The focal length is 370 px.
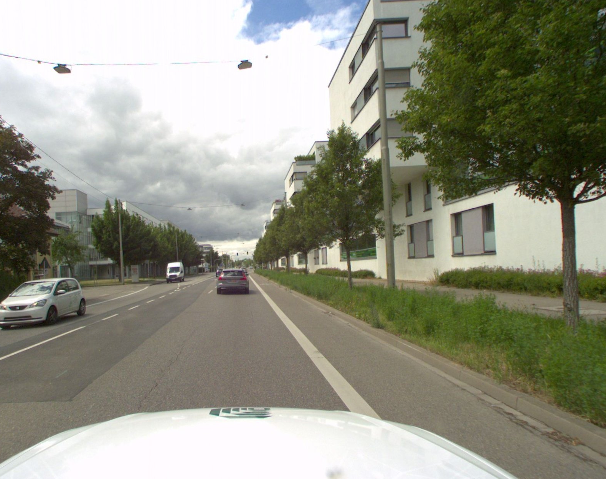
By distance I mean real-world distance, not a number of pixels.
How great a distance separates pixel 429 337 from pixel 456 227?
55.1 ft

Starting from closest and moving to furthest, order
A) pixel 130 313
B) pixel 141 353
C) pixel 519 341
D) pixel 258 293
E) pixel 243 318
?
pixel 519 341
pixel 141 353
pixel 243 318
pixel 130 313
pixel 258 293

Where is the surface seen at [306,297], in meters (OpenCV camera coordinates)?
(0.02, 2.60, 16.82)

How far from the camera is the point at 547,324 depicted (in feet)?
19.2

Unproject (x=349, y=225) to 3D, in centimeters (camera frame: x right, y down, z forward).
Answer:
(186, -54, 1726)

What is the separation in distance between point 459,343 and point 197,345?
4485 millimetres

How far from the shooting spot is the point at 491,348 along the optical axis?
17.0ft

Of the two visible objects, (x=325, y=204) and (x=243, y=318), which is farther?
(x=325, y=204)

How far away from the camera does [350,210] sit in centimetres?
1780

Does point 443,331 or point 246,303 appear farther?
point 246,303

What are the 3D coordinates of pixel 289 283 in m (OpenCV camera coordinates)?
(-1.07, 2.90, 24.64)

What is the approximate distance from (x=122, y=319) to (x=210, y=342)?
5.38m

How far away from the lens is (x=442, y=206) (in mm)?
23379

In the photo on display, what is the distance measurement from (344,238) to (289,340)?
31.9 feet

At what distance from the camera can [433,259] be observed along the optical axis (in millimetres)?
24456

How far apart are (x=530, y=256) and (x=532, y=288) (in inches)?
117

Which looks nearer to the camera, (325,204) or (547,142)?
(547,142)

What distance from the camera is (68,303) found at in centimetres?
1147

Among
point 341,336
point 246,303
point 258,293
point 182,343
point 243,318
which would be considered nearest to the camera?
point 182,343

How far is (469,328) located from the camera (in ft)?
21.7

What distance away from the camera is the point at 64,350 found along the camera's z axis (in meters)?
6.47

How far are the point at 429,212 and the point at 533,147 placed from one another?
19.2 m

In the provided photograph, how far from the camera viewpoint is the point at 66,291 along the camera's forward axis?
11.5 meters
